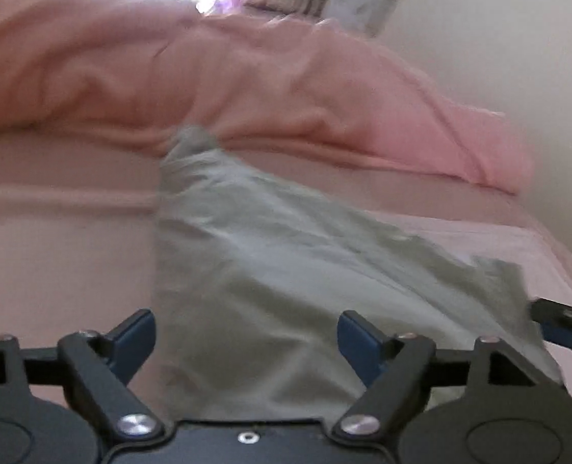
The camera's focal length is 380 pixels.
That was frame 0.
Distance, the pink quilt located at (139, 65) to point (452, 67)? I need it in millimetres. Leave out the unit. 1510
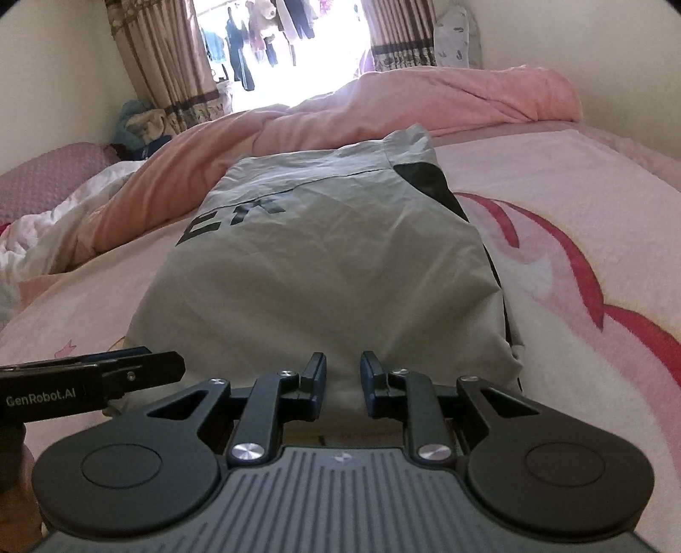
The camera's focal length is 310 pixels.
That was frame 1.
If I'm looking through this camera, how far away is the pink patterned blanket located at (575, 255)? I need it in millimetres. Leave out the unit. 185
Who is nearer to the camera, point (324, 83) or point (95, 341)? point (95, 341)
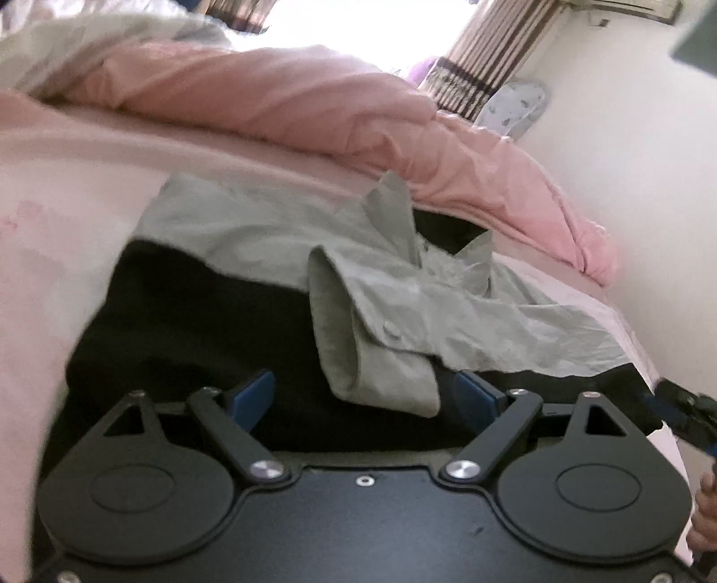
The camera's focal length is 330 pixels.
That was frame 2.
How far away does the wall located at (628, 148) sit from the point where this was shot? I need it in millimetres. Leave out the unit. 1180
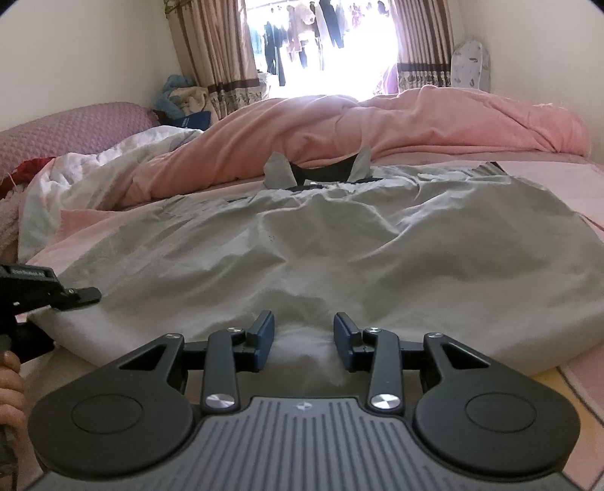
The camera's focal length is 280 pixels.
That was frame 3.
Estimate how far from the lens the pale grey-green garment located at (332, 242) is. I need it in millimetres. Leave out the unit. 190
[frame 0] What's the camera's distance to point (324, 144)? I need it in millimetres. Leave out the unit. 498
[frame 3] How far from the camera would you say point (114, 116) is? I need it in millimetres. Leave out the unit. 1310
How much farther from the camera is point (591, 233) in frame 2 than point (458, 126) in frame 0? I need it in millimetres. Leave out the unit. 100
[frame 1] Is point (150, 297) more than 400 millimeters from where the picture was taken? No.
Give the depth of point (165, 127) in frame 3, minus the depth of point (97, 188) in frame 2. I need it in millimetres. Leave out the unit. 1233
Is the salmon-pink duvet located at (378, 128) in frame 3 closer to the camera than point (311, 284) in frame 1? No.
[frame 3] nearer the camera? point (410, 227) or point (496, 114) point (410, 227)
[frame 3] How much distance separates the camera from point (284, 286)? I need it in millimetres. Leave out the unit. 158
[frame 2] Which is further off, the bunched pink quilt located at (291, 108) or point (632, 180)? point (632, 180)
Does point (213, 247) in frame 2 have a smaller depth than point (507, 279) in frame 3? No.
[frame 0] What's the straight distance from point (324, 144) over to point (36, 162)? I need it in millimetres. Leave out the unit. 355
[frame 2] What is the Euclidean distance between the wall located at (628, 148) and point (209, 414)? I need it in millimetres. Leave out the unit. 1931
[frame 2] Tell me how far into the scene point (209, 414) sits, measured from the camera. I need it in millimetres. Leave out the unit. 80
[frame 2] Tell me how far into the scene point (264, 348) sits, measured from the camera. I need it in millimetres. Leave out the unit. 165
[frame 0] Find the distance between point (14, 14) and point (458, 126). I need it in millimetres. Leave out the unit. 686
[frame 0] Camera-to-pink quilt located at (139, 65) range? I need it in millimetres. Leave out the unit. 373
